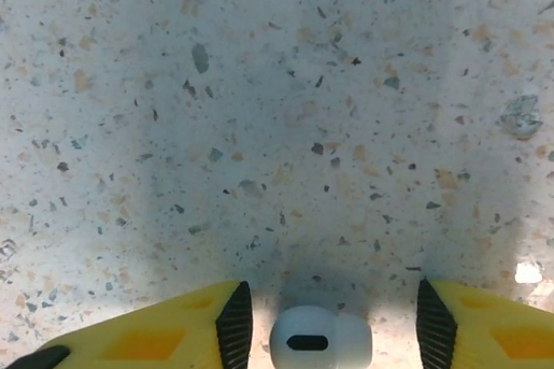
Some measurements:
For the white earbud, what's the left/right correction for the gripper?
3 millimetres to the left
